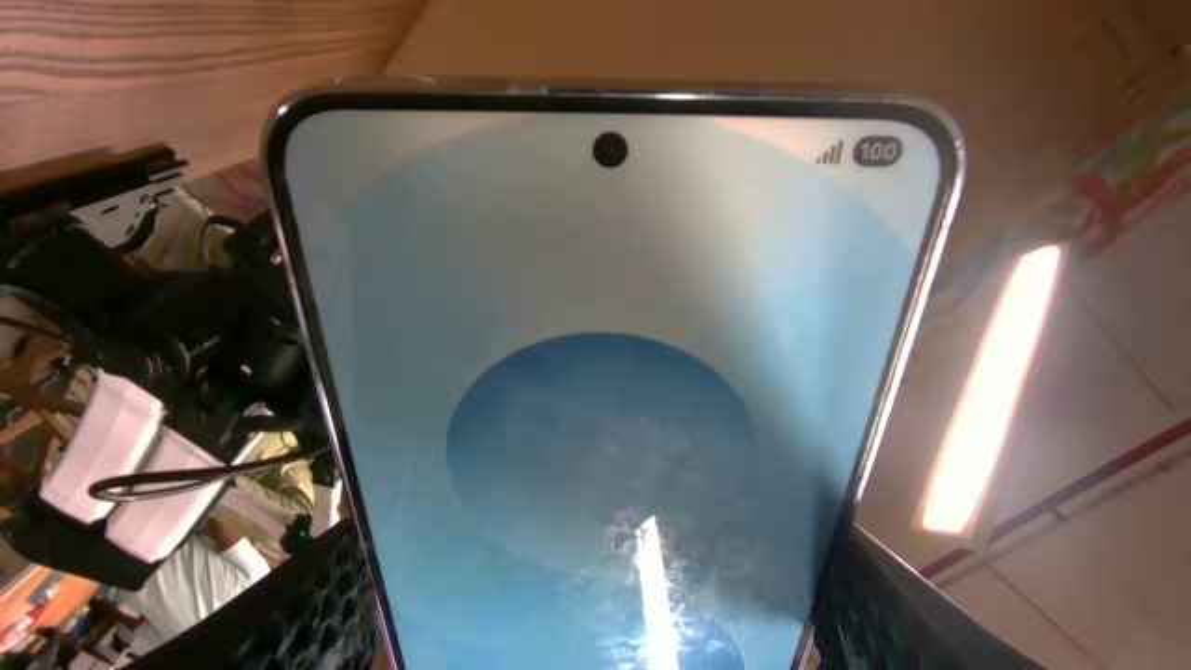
Pushing the phone to the strip light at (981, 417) moves it, in depth from the camera, farther
With the camera unmoved, the horizontal direction the strip light must move in to be centred is left.
For the strip light versus the phone in the camera frame, the vertical direction is down.
